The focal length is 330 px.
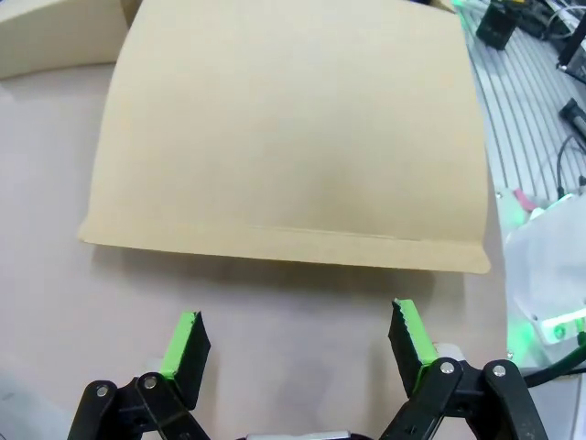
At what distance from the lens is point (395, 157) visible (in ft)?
0.59

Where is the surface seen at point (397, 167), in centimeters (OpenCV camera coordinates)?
(5.9, -3.3, 18.0)

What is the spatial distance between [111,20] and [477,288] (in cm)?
36.3

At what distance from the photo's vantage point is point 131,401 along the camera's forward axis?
0.08 m

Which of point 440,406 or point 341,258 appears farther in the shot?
point 341,258

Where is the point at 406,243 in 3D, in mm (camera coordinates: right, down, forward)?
(62, 10, 175)

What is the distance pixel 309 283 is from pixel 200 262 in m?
0.07

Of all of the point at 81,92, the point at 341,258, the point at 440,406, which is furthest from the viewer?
the point at 81,92

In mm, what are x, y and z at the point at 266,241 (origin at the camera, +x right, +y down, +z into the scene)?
(-13, 9, 172)

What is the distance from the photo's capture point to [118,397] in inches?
3.24

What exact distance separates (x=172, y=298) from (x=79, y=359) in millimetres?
76

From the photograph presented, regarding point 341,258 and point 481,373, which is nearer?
point 481,373

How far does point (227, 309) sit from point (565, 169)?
59.4cm

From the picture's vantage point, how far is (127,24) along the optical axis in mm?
231

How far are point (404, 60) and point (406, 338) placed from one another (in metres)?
0.17

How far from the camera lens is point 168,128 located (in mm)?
177

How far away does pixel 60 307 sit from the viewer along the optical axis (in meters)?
0.18

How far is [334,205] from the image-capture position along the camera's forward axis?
17.6 cm

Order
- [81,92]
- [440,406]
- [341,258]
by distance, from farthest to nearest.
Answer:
[81,92]
[341,258]
[440,406]

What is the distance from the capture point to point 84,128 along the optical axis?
237mm

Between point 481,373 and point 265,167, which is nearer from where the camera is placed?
point 481,373

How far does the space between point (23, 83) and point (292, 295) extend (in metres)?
0.38

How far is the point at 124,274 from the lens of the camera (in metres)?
0.19
